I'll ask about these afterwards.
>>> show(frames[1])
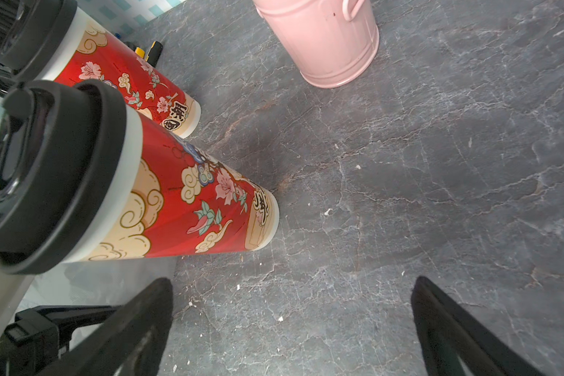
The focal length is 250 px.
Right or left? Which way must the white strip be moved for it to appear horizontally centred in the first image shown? Right.
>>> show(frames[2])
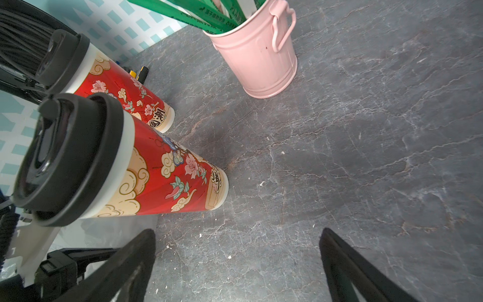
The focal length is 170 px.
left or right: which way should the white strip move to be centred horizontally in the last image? Right.
